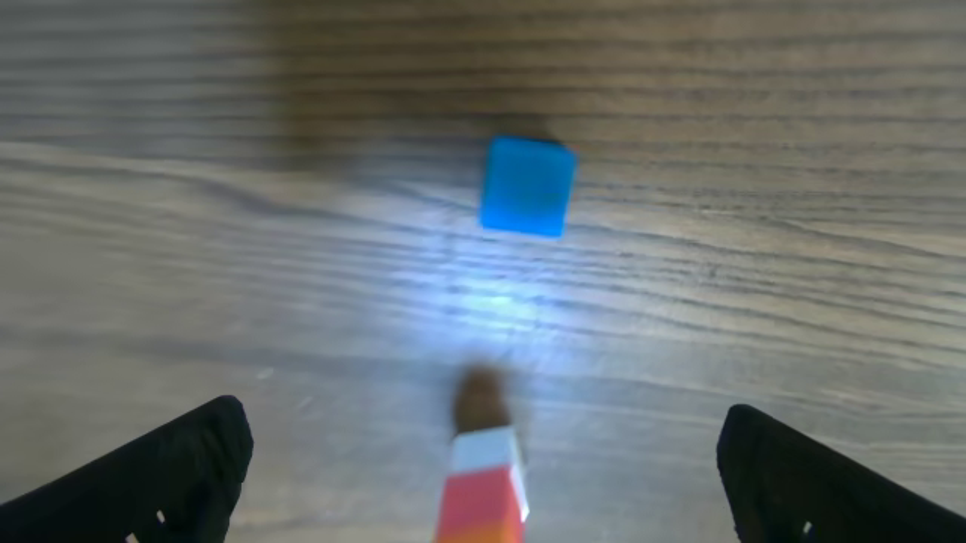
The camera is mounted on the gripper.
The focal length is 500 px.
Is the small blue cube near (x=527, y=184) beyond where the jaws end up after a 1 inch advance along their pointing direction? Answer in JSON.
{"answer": true}

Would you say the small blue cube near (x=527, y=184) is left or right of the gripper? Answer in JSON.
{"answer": "right"}

